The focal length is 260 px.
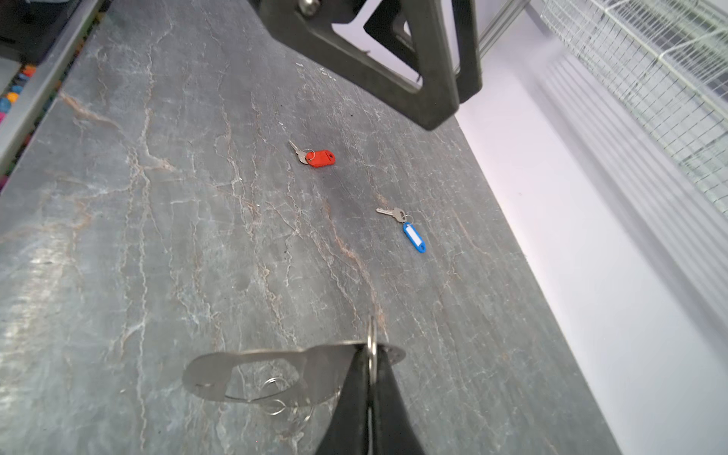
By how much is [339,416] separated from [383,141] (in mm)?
445

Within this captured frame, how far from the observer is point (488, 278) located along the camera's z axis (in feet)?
1.423

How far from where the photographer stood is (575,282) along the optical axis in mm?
497

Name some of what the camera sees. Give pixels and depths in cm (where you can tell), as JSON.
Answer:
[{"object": "blue-tagged key", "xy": [414, 236], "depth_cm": 37.5}, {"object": "orange-red-tagged key", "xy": [319, 158], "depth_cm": 35.1}, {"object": "keyring", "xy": [277, 381]}]

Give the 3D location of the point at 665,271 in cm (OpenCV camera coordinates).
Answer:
(48.0, 8.0, 41.1)

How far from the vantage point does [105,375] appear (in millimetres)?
159

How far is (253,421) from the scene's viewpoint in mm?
185

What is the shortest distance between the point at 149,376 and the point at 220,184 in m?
0.160

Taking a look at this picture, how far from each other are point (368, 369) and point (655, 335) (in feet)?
1.907

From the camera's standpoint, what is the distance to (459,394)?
290mm

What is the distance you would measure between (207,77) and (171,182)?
0.529 feet

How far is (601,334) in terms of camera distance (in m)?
0.458

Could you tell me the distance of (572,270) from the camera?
50.4 cm

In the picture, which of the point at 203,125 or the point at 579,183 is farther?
the point at 579,183

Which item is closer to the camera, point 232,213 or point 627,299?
point 232,213

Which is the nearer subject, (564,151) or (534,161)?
(564,151)

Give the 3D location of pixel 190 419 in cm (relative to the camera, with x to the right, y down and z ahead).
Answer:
(-11.8, 12.4, 16.9)

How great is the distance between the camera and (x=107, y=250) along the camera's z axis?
0.188 meters
